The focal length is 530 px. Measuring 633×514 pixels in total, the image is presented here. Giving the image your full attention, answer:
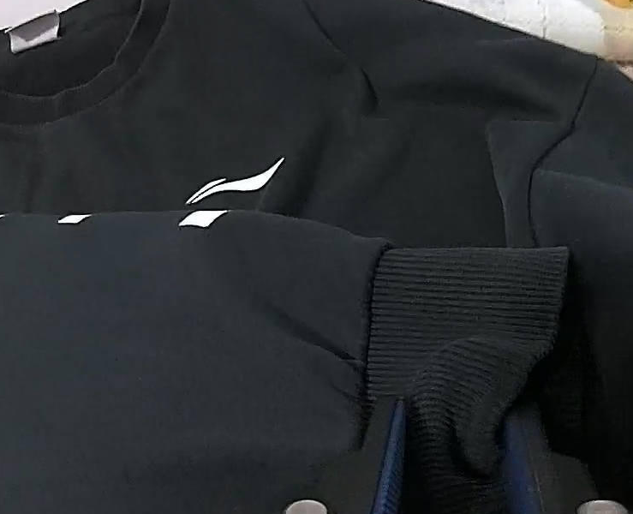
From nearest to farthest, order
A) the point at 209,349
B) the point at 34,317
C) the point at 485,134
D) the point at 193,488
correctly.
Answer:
the point at 193,488 → the point at 209,349 → the point at 34,317 → the point at 485,134

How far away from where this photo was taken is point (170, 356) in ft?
0.494

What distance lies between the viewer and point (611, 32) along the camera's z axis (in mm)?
282

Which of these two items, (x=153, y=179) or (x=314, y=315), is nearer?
(x=314, y=315)

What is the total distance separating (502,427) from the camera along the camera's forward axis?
4.11 inches

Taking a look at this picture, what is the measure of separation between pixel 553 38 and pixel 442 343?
0.841ft

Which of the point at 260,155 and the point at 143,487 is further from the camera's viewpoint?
the point at 260,155

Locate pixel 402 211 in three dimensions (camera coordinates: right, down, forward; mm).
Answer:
(31, -17, 194)

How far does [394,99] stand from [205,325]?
14.7 cm

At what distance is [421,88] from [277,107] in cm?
6.9

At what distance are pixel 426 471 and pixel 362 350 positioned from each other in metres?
0.035

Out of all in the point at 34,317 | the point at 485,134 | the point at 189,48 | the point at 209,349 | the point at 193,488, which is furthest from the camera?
the point at 189,48

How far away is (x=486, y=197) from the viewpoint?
19.0cm

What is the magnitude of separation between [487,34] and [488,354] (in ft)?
0.646

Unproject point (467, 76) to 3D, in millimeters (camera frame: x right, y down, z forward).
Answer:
(68, -86, 233)

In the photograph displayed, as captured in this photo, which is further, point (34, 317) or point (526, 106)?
point (526, 106)

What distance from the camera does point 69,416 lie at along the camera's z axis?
147 millimetres

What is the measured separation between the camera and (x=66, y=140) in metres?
0.256

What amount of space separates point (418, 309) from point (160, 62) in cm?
21.8

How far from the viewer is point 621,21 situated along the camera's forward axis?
0.280 meters

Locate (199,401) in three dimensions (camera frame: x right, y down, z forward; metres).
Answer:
(-0.033, 0.038, 0.139)

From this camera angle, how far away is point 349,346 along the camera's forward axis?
0.134 m

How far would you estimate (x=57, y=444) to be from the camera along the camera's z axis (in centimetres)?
14.1
